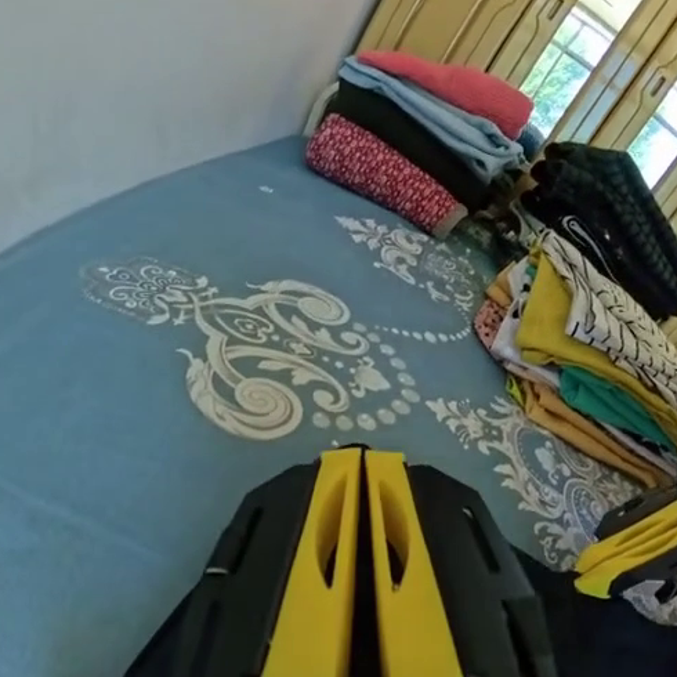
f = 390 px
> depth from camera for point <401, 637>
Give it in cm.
That's 5.5 centimetres.
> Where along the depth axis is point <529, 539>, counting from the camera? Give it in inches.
Approximately 13.1 inches.
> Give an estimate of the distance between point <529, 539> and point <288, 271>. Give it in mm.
Straight line: 452 millimetres.
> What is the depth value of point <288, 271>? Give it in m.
Estimated at 0.547 metres.
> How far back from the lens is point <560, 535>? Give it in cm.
It's about 35.2 centimetres away.
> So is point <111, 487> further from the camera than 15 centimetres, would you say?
yes
